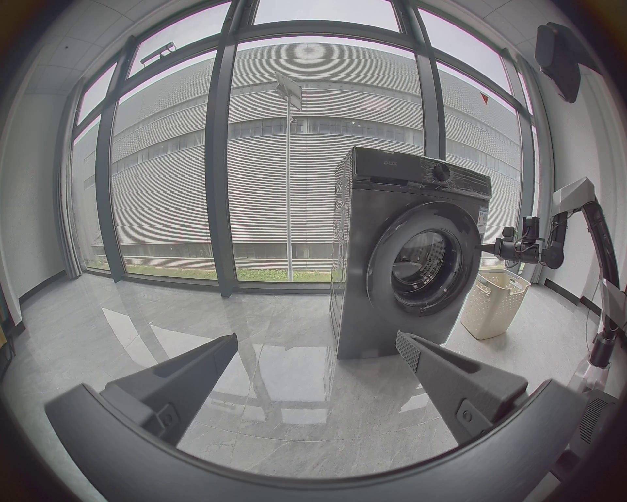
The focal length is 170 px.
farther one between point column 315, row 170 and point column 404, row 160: point column 315, row 170
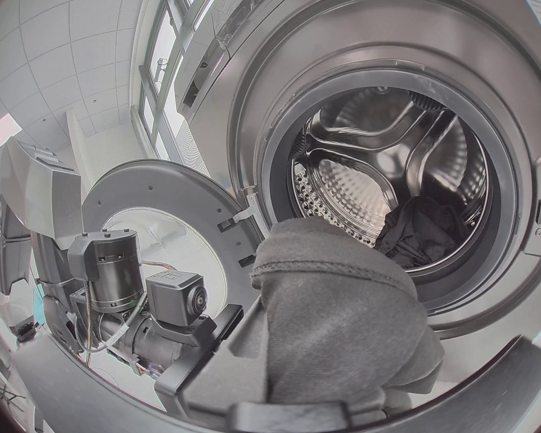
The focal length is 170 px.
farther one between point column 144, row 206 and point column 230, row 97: point column 144, row 206
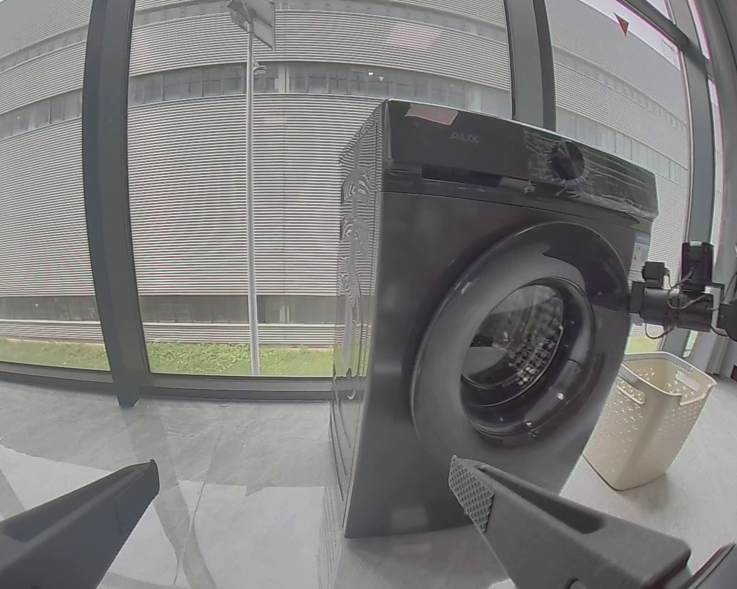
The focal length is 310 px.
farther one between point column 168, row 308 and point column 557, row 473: point column 168, row 308
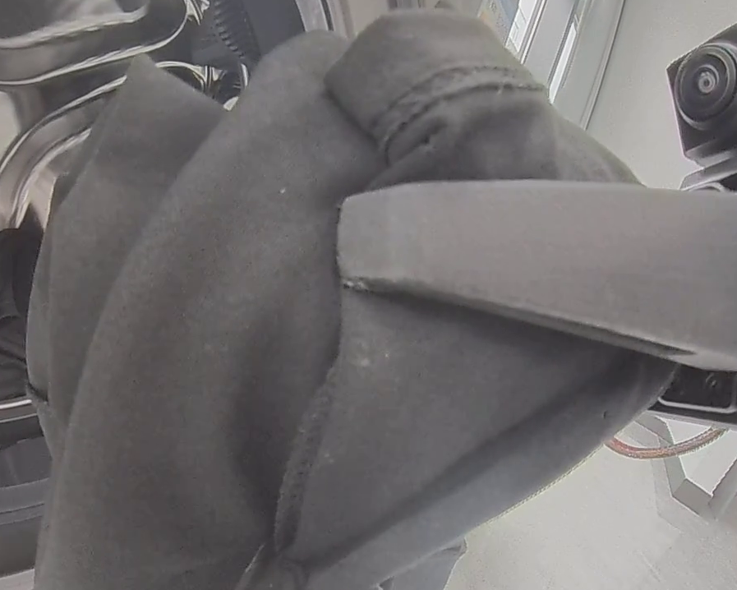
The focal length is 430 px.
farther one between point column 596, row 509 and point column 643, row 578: point column 596, row 509
